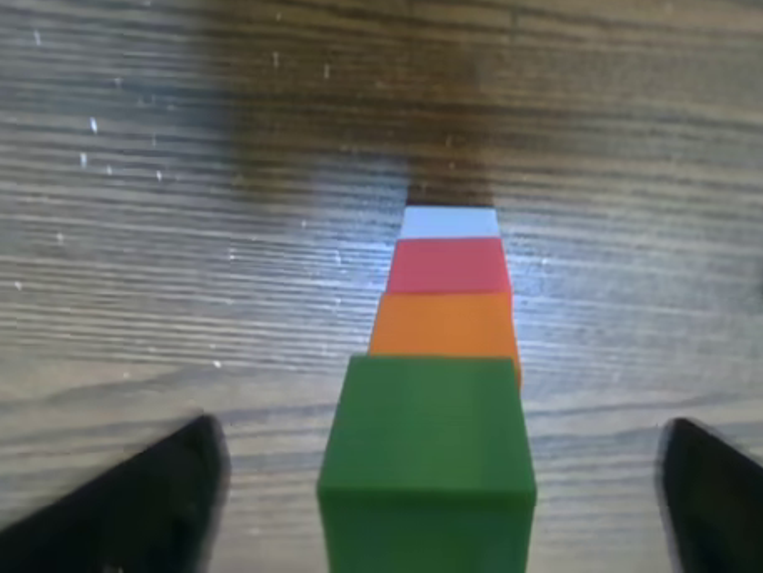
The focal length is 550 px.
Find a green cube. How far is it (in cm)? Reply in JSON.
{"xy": [428, 486], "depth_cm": 6.3}
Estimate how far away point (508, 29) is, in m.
0.14
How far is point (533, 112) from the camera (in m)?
0.14
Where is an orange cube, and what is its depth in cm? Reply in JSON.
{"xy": [431, 324], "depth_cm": 10.0}
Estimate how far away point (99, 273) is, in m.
0.17
